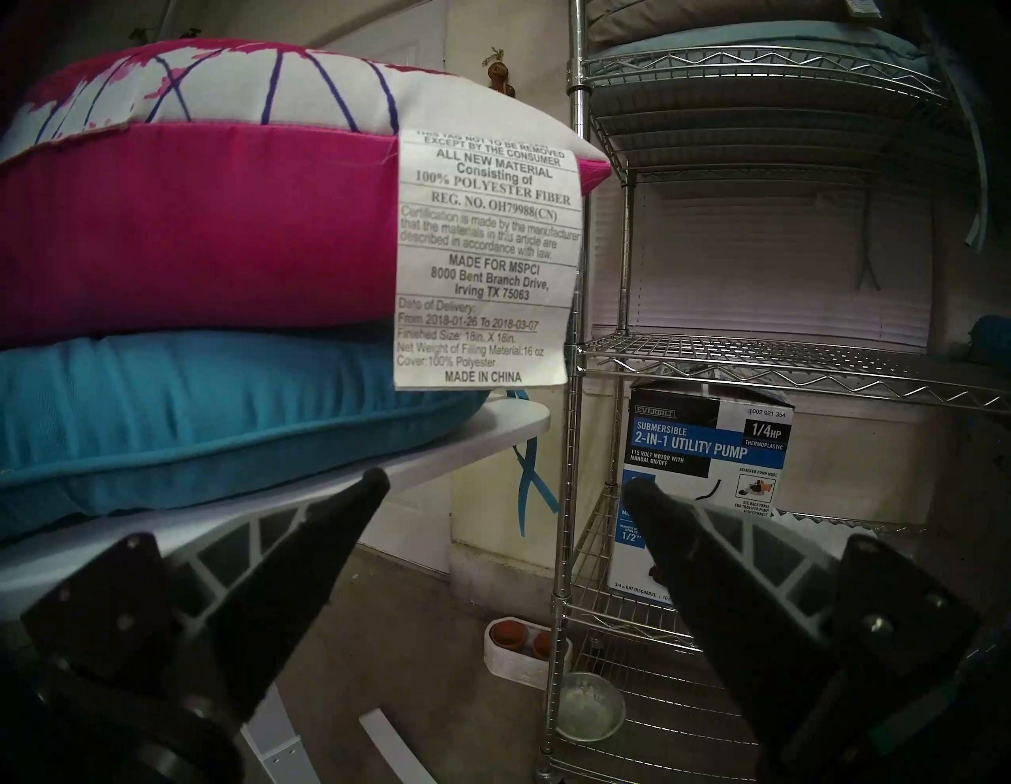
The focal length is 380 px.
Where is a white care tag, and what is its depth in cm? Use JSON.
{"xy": [489, 216], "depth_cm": 13.1}
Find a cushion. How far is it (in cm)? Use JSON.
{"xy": [159, 420], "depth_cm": 14.5}
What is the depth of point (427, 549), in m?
1.41
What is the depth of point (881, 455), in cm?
74.2
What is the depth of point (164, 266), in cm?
13.8
